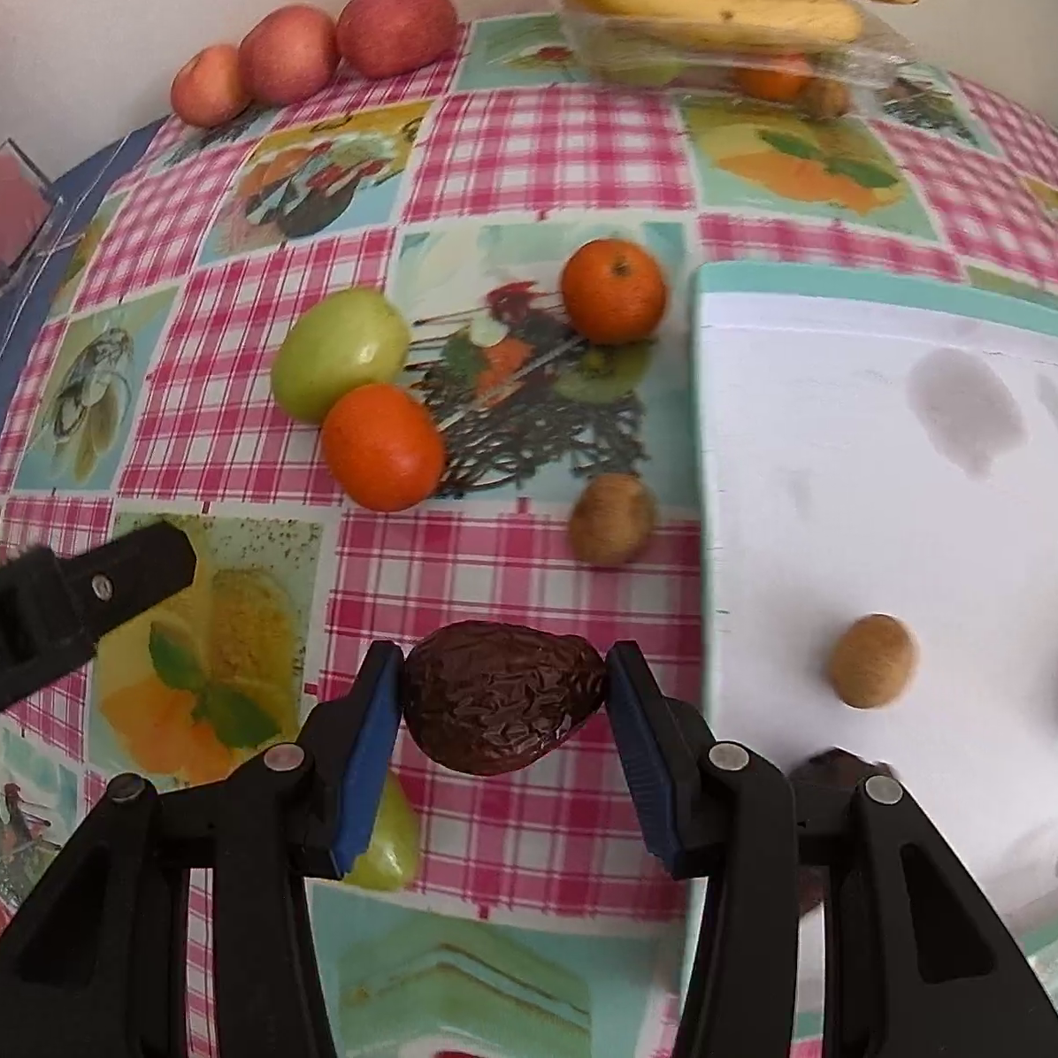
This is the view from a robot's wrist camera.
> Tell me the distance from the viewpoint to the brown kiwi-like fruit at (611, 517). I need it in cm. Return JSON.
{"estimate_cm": 14}
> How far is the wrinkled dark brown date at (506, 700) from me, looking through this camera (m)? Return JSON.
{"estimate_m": 0.10}
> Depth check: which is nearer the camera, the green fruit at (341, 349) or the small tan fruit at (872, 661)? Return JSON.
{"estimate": "small tan fruit"}
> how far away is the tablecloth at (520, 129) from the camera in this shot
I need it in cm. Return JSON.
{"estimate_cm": 22}
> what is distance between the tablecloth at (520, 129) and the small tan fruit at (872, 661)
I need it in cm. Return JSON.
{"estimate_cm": 26}
